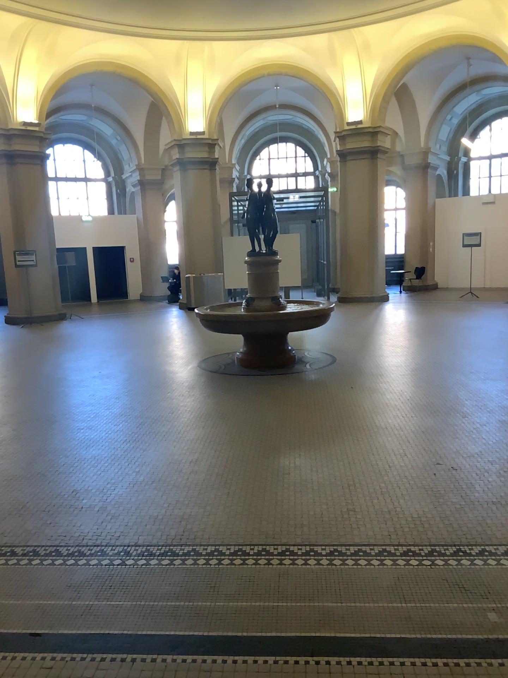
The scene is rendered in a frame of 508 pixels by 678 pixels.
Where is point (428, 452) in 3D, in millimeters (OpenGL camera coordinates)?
(1304, -900, -4168)

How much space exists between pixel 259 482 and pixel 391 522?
990 mm

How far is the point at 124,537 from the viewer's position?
311cm

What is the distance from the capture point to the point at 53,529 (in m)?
3.24

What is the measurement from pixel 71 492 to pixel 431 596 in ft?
7.72

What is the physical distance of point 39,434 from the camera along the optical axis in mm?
4902

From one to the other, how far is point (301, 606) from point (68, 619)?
1006 mm

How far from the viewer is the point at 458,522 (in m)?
3.11

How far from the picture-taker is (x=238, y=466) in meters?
4.12

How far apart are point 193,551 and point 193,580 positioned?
0.88 ft

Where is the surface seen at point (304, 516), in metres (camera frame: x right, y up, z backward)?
(0.30, -1.08, -3.28)

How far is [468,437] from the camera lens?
4.45 m

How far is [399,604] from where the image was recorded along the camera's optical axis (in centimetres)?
244

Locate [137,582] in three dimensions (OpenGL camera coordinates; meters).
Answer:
(-0.55, -1.20, -2.68)

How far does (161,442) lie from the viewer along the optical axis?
4.67 m

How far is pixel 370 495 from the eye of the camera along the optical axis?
351 centimetres
